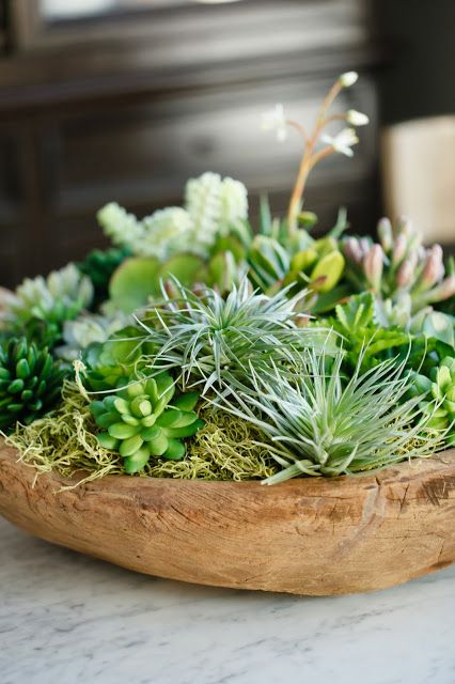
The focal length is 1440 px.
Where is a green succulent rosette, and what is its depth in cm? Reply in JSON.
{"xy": [146, 421], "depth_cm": 89.1}
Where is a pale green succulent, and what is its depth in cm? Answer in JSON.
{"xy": [51, 297], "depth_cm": 121.2}
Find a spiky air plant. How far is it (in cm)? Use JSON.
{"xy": [333, 418], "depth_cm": 88.4}
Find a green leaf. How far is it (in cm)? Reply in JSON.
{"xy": [135, 283], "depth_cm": 116.7}
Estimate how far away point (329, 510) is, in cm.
85.1
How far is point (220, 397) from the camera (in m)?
0.907
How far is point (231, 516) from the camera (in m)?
0.852
